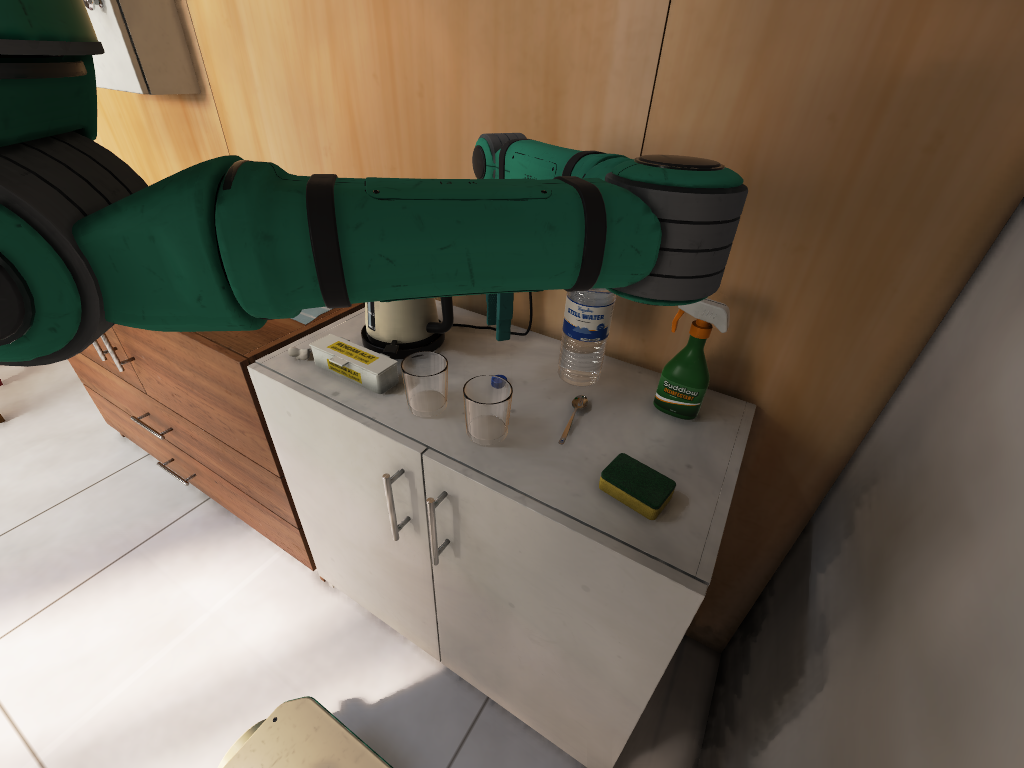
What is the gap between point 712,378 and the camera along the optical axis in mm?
914

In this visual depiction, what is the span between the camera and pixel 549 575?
2.364 feet

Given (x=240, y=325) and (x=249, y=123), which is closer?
(x=240, y=325)

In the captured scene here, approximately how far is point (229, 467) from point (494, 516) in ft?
3.132

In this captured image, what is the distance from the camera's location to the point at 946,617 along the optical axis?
426 millimetres

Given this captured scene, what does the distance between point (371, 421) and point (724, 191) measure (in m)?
0.653

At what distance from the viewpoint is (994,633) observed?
0.363m

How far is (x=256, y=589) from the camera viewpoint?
138.9 centimetres

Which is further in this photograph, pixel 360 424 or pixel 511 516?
pixel 360 424

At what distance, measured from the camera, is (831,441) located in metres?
0.854

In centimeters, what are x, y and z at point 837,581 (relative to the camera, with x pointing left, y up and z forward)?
(-49.6, -30.1, 70.0)

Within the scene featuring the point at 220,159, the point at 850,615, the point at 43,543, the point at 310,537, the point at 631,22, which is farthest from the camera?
the point at 43,543

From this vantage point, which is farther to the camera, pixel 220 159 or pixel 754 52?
pixel 754 52

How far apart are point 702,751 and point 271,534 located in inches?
50.87

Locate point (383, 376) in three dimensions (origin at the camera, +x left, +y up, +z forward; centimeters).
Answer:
(23.6, 1.4, 84.4)

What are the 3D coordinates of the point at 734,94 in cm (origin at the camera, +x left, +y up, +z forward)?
(-33.0, 43.0, 68.2)

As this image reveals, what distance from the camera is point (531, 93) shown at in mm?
830

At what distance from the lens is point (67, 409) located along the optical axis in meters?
2.006

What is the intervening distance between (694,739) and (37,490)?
2267 mm

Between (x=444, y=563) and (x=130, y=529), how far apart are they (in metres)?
1.323

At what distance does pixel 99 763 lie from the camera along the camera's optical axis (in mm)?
1042

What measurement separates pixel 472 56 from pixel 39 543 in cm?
193.5

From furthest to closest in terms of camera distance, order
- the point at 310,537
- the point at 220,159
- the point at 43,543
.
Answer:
the point at 43,543 → the point at 310,537 → the point at 220,159
